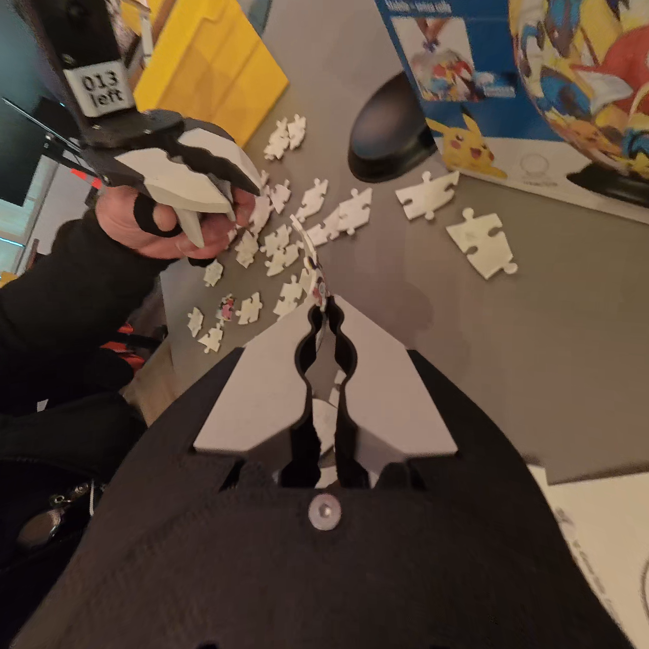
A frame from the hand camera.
Between the table seen at (419, 291) and the black stand seen at (386, 140), the nearer to the camera turns out to be the table.
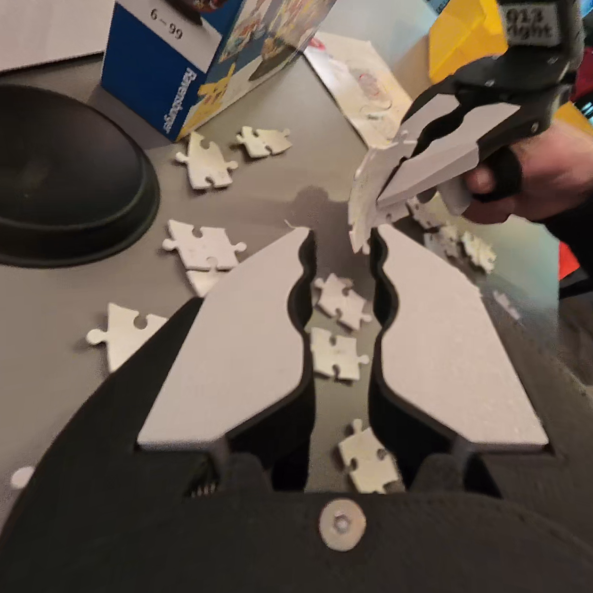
Between the point at (578, 245) and the paper sheet seen at (361, 83), the nearer to the camera turns out to be the point at (578, 245).
